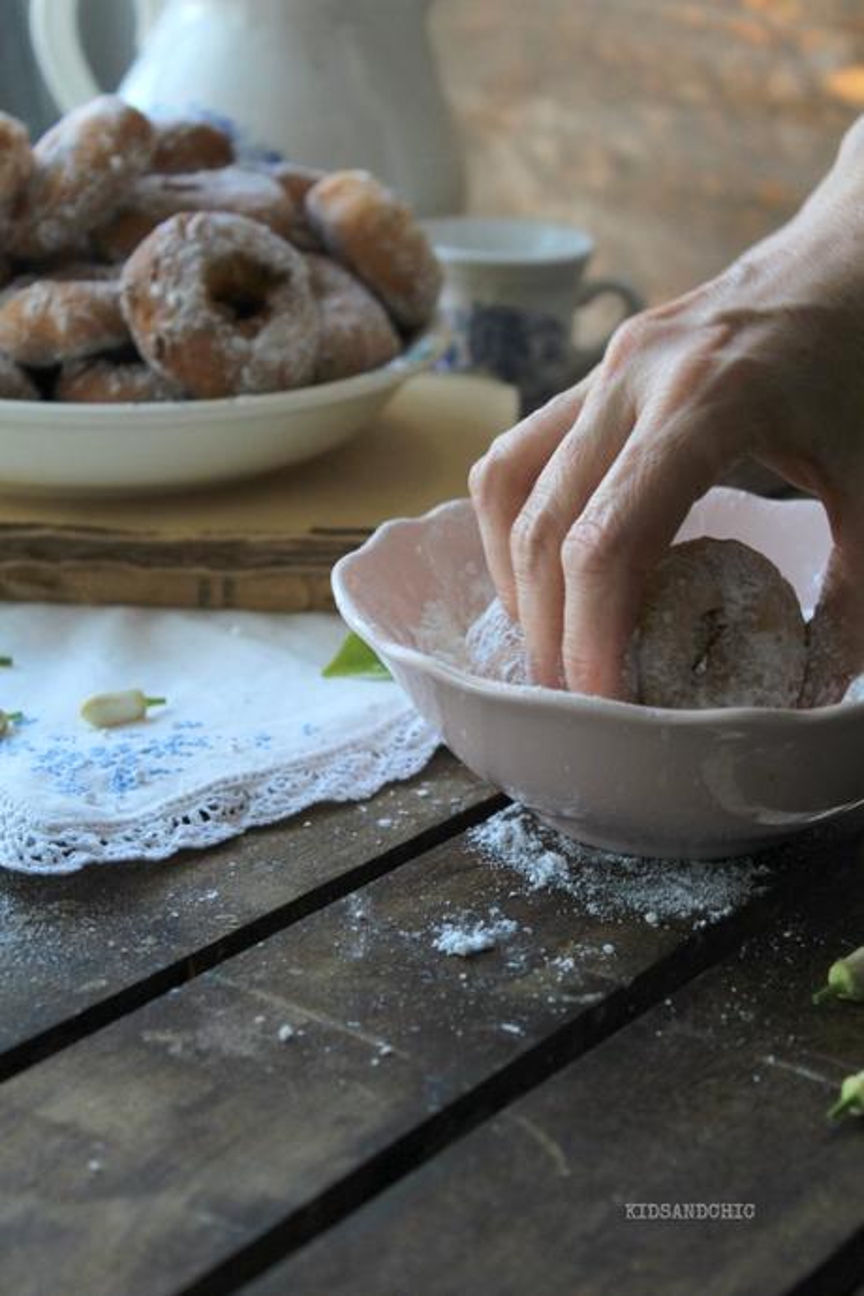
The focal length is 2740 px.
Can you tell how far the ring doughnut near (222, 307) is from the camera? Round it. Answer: 101 cm
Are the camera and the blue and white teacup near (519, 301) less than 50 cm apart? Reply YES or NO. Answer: NO
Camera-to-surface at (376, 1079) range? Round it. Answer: 71 cm
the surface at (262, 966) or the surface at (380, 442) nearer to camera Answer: The surface at (262, 966)
